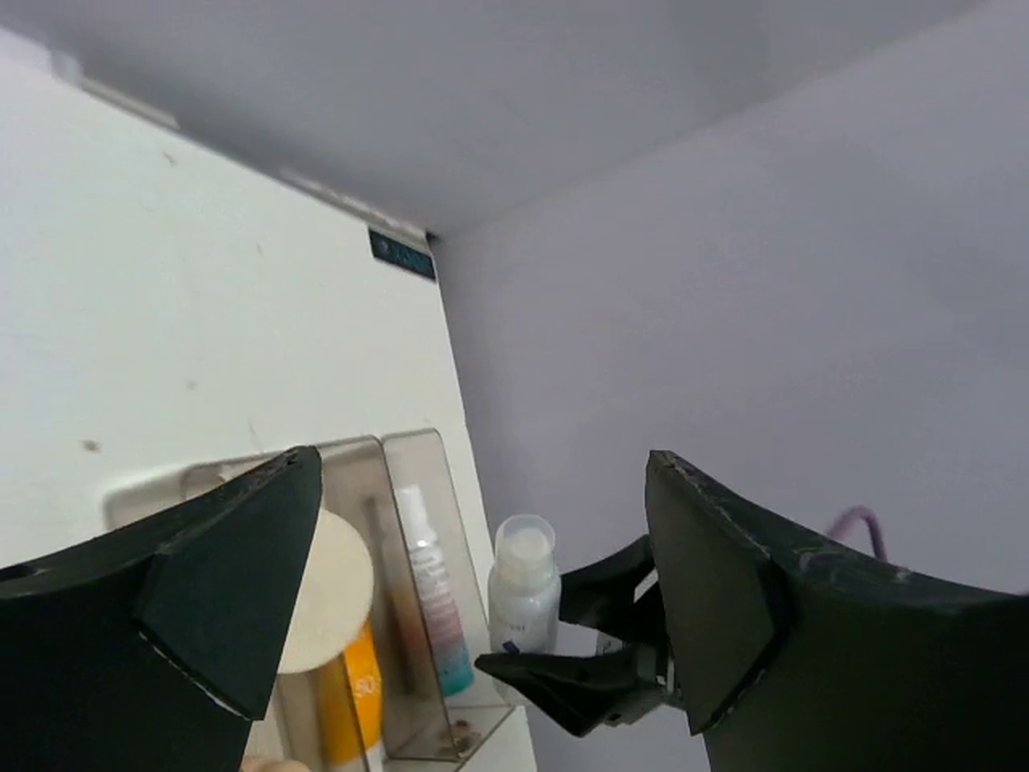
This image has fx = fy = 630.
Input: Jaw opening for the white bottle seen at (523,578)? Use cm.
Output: 4.3
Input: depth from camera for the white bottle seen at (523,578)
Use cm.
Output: 36.1
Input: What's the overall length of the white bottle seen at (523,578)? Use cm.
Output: 8.4
